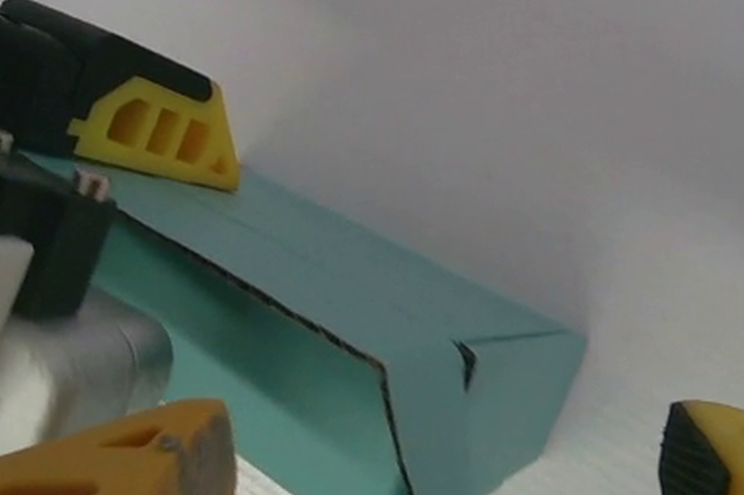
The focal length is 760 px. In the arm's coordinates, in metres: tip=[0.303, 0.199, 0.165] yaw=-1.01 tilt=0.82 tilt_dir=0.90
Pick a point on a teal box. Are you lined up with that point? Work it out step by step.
Teal box: at (388, 390)
Going straight down, the gripper lands at: (619, 413)
Error right in the picture ≈ -0.014 m
Error up in the picture ≈ 0.006 m
Picture right, in the arm's axes = (cos(yaw), sin(yaw)) = (cos(-1.01), sin(-1.01)) = (0.532, -0.847)
Picture up, in the arm's axes = (-sin(yaw), cos(yaw)) = (0.847, 0.532)
Move = error right × picture right + error up × picture up = -0.014 × (0.532, -0.847) + 0.006 × (0.847, 0.532) = (-0.002, 0.015) m
New position = tip + move = (0.303, 0.199) + (-0.002, 0.015) = (0.301, 0.214) m
Distance to move = √((-0.002)² + 0.015²) = 0.015 m
Lined up (within 0.02 m)? 0.015 < 0.02, so yes
